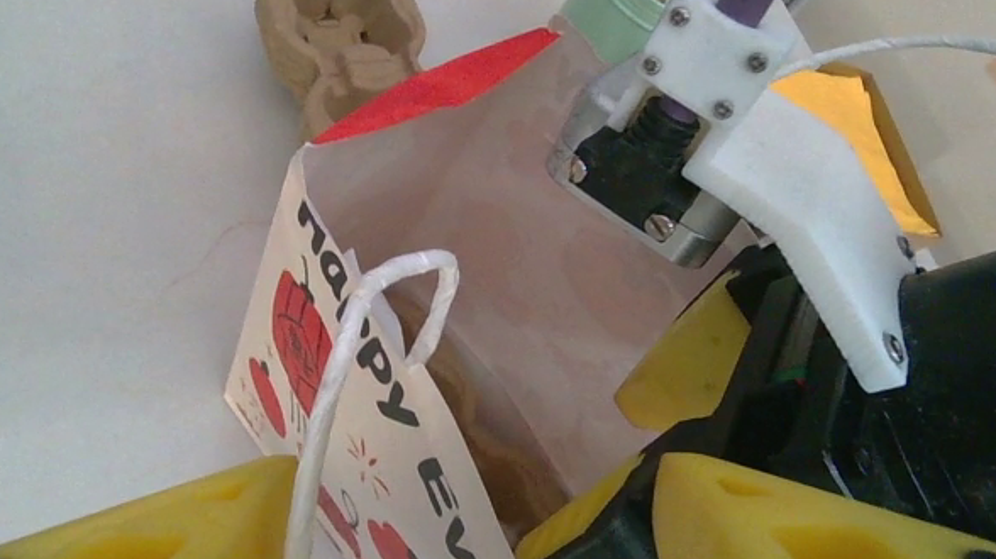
### Ignoring left-right and up-down, how far ahead of the fingers along the gripper's axis is the mint-green holder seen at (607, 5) in centimeters? Answer in JSON.
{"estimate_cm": 43.3}

### Give the lateral move that would center the gripper on the mint-green holder. Report lengths in centimeters. Answer in JSON. Count left as positive.
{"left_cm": -9.3}

